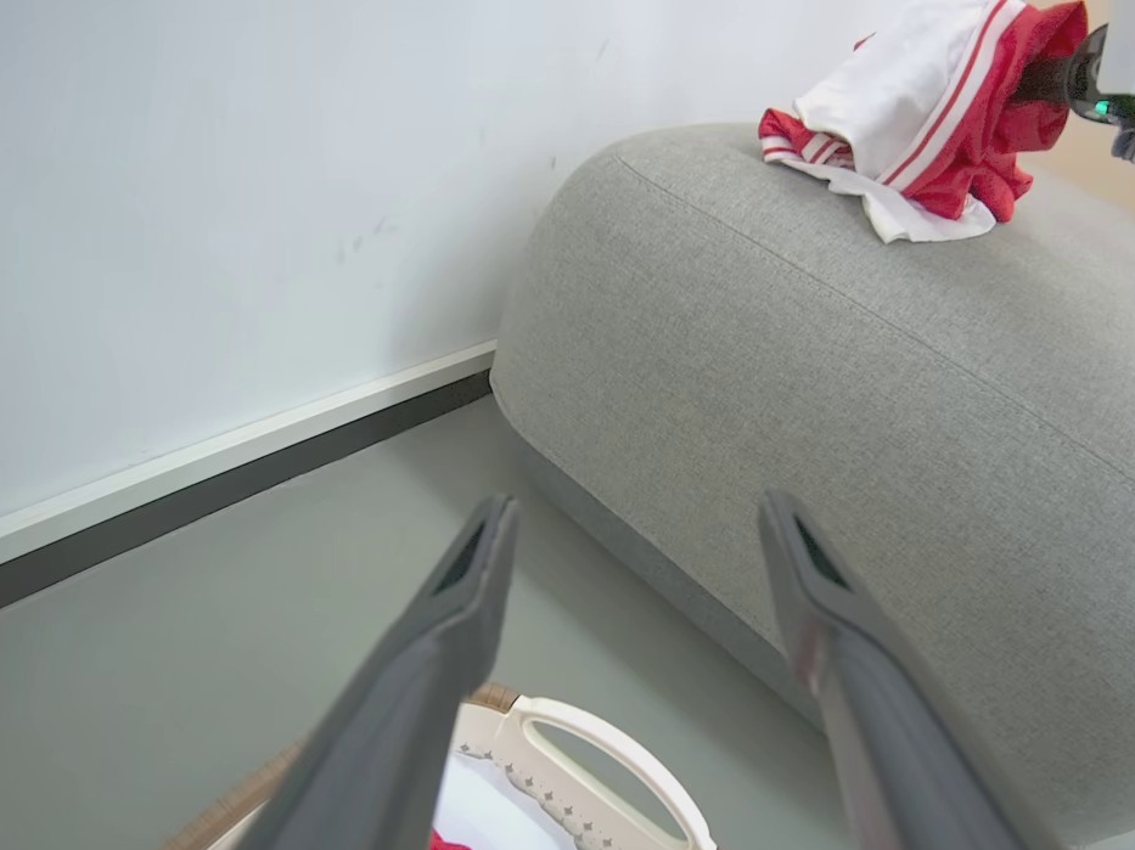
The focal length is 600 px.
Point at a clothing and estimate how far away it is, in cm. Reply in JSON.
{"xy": [908, 129], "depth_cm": 33.7}
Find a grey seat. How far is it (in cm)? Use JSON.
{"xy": [994, 390], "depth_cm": 31.1}
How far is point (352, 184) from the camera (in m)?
0.403
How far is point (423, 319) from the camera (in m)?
0.541
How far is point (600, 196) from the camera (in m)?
0.395
